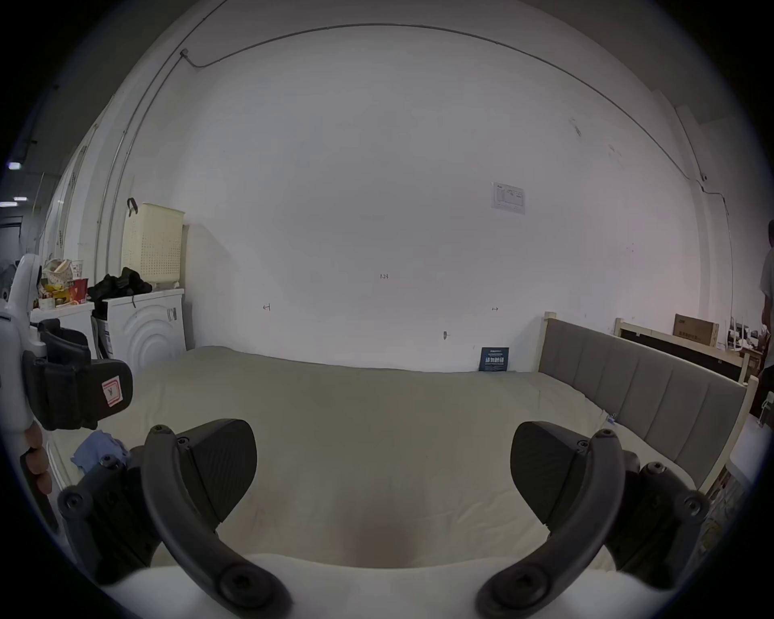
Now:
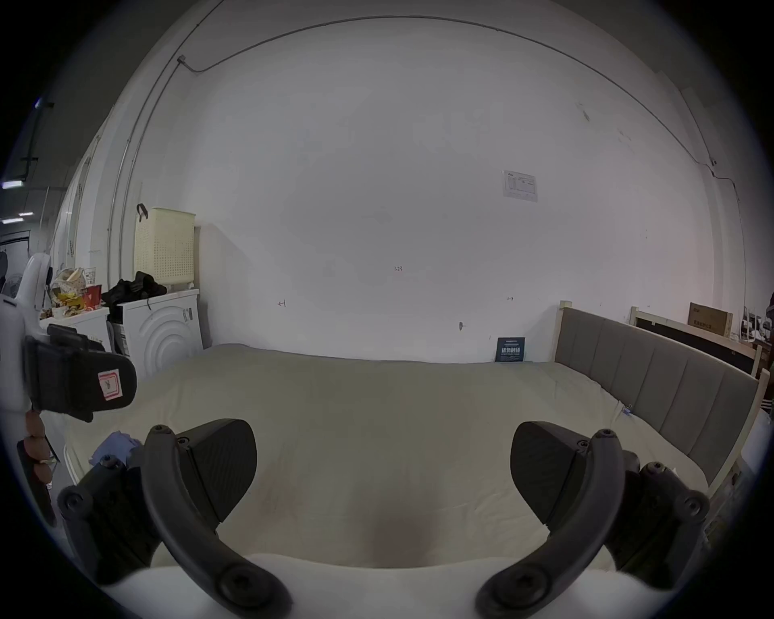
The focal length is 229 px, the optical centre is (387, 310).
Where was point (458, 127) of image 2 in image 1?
[451, 137]
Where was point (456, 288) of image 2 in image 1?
[441, 297]
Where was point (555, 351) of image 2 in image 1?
[539, 361]
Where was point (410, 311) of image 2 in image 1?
[396, 319]
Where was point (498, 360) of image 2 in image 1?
[482, 370]
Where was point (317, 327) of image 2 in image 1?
[301, 332]
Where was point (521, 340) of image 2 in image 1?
[505, 350]
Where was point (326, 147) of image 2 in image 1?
[319, 151]
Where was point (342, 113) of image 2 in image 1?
[336, 118]
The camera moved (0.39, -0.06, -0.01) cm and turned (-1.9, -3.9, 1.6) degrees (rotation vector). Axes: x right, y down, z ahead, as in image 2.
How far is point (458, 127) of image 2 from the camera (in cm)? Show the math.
In image 1: (451, 137)
Lens distortion: too large to triangulate
Depth by eye ≈ 98.0 cm
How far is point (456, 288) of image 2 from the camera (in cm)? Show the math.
In image 1: (441, 297)
Lens distortion: small
Without the rotation = (441, 297) rotated by (1.9, 3.9, -1.6) degrees = (457, 287)
Shift in x = 457 − 456 = 1 px, too small to triangulate
Depth by eye ≈ 113.9 cm
